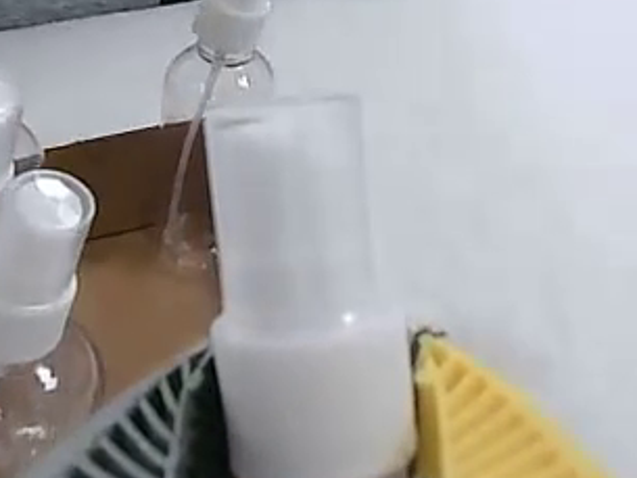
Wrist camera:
Tell me the distance from the camera to the spot at pixel (376,57). It's about 49.0 cm away.
How far off is the spot at pixel (107,36) from whoever took this picture? It's 48.6 cm away.
depth from camera for the spot at pixel (529,36) About 51.3 cm.
Tell me if the spot at pixel (128,255) is nearer to the camera than 90 cm. Write 1 for yes and 0 for no. 1
Say whether the spot at pixel (186,19) is located less than 28 cm from the camera that shot this. Write 1 for yes and 0 for no. 0
So how far away from us is the spot at pixel (255,391) in this picture? It's 11.0 cm away.
